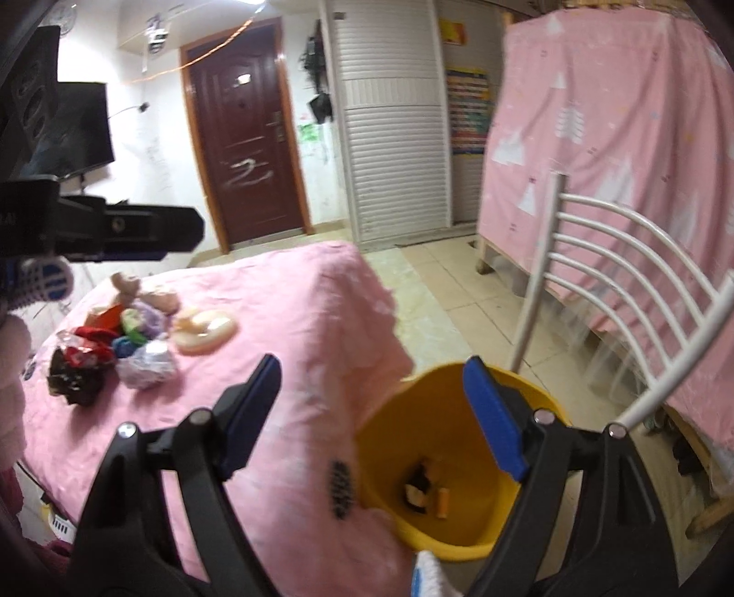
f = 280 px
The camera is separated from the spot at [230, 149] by 2.0 m.
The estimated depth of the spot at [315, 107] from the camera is 1.5 m.
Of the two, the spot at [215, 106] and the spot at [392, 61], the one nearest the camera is the spot at [392, 61].
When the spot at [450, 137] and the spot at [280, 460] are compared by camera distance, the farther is the spot at [450, 137].
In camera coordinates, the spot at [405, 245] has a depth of 2.1 m.
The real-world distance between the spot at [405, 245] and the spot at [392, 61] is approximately 1.3 m.
